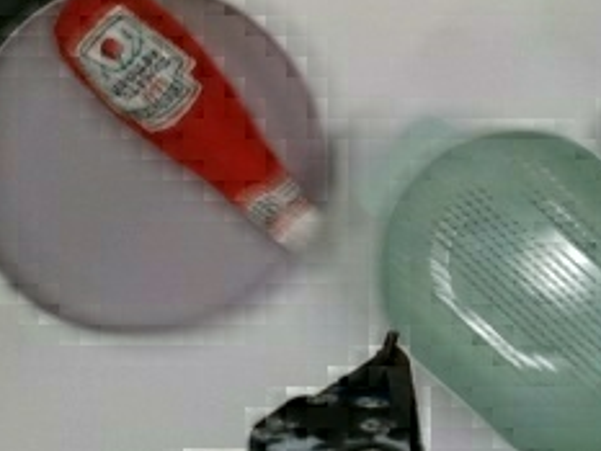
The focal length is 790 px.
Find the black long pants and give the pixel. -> not found
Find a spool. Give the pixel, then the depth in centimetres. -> not in the image
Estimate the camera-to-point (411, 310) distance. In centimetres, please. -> 53.5 cm
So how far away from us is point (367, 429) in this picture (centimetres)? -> 12.1 cm
